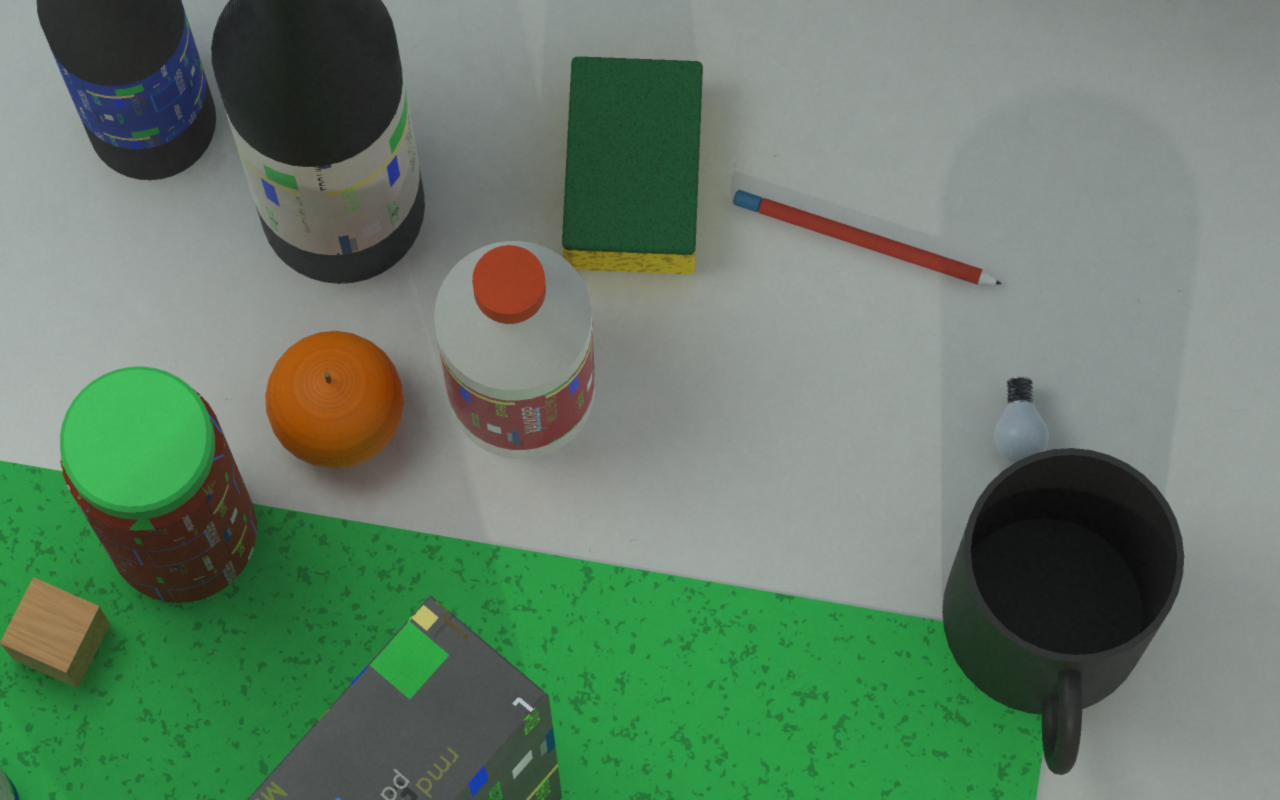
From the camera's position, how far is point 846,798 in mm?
1504

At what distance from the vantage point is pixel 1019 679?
4.799 ft

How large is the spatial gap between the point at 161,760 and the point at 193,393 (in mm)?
196

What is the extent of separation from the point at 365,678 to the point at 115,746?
0.25 m

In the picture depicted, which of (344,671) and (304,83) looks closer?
(304,83)

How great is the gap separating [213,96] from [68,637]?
272mm

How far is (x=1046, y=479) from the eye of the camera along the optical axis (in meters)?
1.47

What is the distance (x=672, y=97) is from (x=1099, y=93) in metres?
0.20

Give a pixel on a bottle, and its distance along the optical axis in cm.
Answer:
[516, 348], 143.5 cm

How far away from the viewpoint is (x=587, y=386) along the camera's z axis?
151.3 centimetres

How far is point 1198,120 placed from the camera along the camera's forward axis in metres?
1.60

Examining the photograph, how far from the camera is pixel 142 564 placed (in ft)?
4.79

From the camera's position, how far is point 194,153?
1583mm

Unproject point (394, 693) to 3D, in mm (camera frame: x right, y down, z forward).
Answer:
(-93, 111, 1299)

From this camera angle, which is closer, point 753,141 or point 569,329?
point 569,329

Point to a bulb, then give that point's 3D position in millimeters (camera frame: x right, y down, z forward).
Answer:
(1020, 423), at (169, 10, 1530)

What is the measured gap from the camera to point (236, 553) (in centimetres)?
150.1

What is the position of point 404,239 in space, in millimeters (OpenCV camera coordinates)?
(-107, -73, 1562)

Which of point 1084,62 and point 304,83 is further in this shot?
point 1084,62
